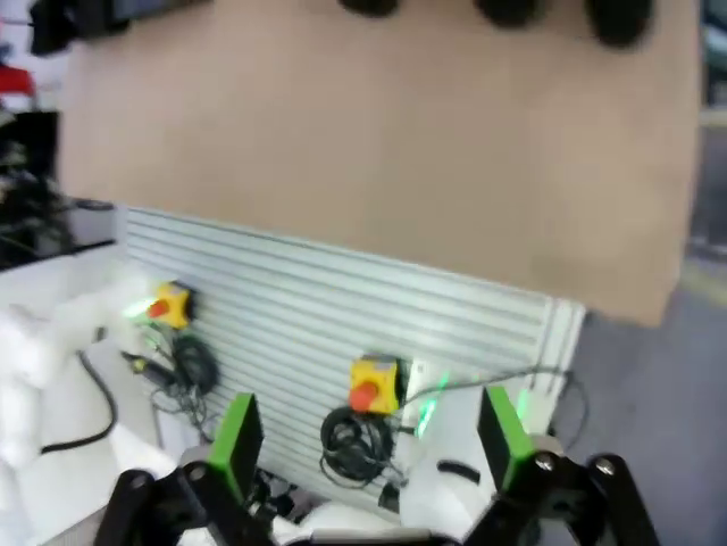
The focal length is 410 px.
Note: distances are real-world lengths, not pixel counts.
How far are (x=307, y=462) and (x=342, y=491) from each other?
4.09 inches

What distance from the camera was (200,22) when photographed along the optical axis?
0.530 m

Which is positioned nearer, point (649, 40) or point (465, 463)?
point (649, 40)

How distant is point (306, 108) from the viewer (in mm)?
497

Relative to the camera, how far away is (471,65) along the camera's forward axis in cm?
40.2

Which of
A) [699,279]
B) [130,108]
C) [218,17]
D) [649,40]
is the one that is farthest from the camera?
[699,279]

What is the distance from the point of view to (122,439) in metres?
1.038

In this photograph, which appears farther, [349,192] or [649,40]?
[349,192]

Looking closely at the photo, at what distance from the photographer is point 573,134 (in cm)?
37.7

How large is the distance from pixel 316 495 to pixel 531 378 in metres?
0.592

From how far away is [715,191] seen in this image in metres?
0.926

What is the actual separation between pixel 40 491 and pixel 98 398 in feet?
1.402

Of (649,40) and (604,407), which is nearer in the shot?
(649,40)

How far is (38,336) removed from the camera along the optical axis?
0.607 metres

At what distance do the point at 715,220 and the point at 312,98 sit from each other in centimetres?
126.2

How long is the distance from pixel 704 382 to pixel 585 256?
1222 mm

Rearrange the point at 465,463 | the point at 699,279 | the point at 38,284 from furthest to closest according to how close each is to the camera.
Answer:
1. the point at 699,279
2. the point at 38,284
3. the point at 465,463

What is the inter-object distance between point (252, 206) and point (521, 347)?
0.452 m

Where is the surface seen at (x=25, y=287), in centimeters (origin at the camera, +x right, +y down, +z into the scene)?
(-96.0, 1.6, 88.8)

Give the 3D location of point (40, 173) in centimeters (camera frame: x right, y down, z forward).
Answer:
(-252.2, -84.4, 242.7)

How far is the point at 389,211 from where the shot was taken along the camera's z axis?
488 mm

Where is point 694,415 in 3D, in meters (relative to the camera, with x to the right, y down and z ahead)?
(1.207, 0.488, 1.093)

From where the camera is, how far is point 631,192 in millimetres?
366
